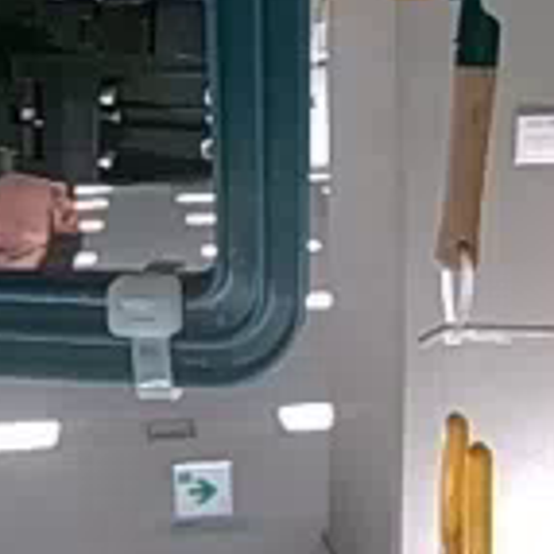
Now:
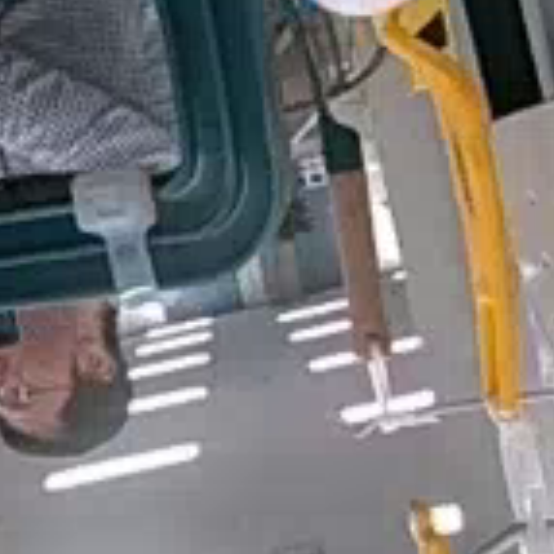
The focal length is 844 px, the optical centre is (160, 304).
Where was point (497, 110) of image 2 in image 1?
out of view
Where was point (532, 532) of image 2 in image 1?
out of view
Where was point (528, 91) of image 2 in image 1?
out of view
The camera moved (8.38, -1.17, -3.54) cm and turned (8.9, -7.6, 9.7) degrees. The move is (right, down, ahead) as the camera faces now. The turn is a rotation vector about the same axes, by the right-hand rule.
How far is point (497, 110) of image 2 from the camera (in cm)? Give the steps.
Same point in image 1: out of view, so can't triangulate
Estimated depth ≈ 41.6 cm
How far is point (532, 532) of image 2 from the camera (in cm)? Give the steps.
Same point in image 1: out of view, so can't triangulate
Estimated depth ≈ 22.1 cm
